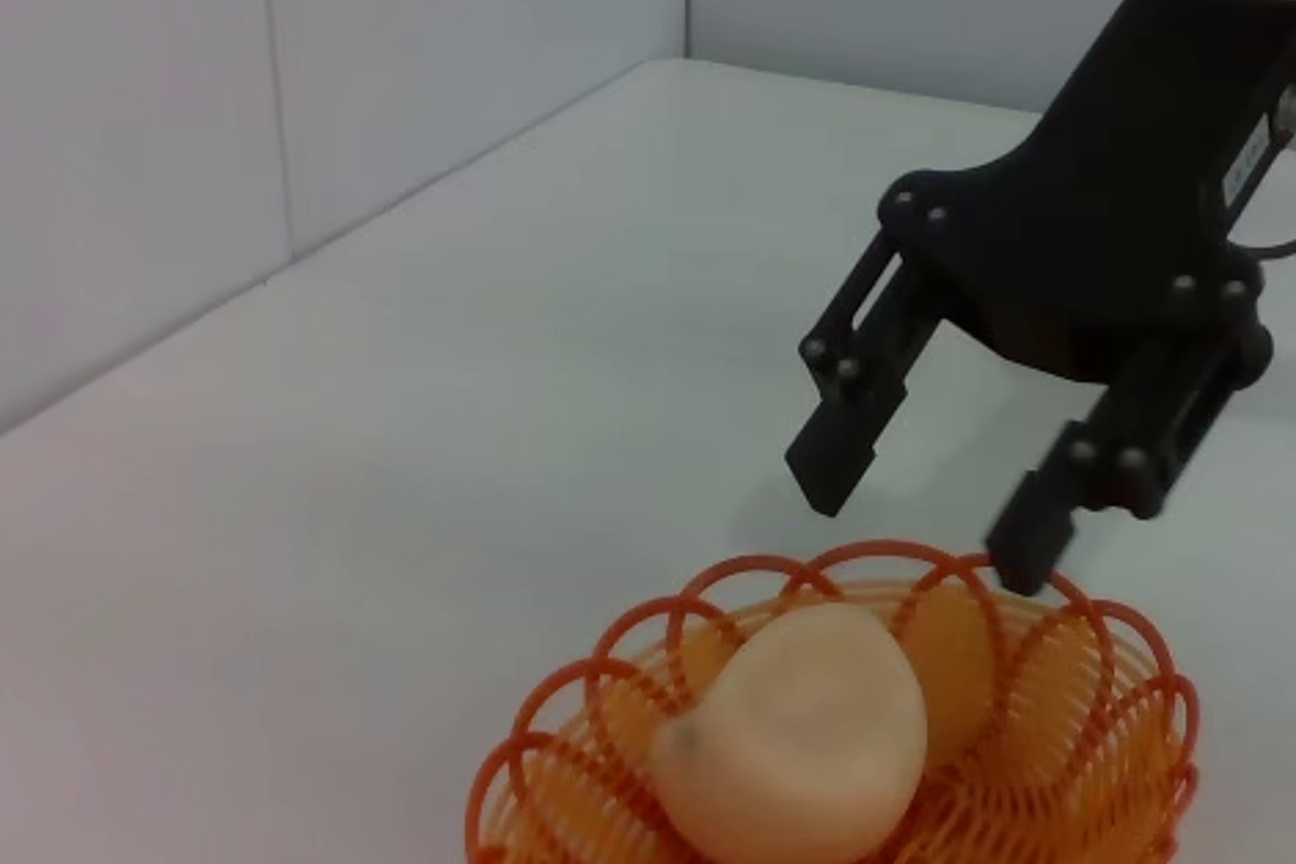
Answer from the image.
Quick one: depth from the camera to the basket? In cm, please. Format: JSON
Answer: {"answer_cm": 37.3}
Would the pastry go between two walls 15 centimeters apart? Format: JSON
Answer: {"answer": true}
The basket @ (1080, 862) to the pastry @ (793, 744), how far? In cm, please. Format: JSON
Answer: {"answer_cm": 7.0}
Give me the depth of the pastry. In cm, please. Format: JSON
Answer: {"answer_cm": 36.4}
